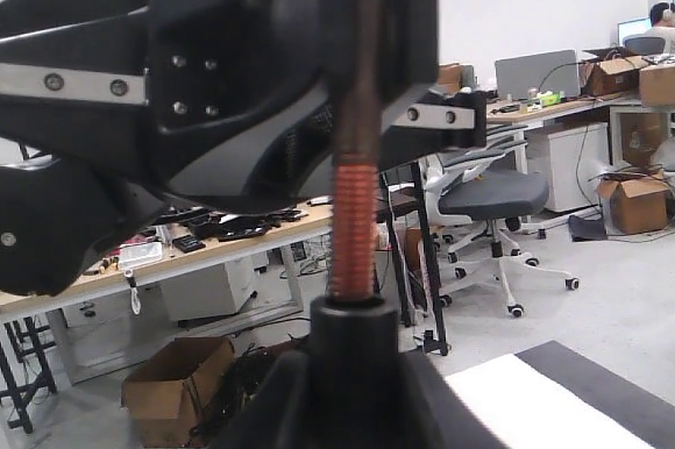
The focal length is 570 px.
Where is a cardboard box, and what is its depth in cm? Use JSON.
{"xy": [169, 393], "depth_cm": 192.7}
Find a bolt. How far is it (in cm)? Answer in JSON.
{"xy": [120, 88], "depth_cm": 15.6}
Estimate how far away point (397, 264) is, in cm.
250.9
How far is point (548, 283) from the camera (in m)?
2.78
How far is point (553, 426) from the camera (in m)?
0.66
